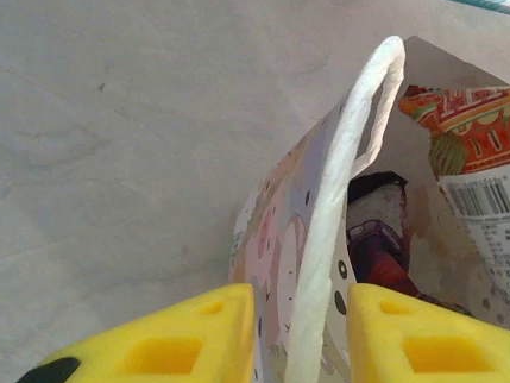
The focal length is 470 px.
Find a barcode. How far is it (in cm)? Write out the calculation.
Location: (474, 199)
Endpoints: (479, 184), (483, 215)
Size in the image = √((483 - 479)² + (215 - 184)²) = 31 px
Real size ≈ 1.1 cm
Depth = focal length · real size / size in the image = 470 · 1.1 / 31 = 16.7 cm
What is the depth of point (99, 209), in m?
0.365
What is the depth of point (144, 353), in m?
0.070
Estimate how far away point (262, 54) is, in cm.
47.9
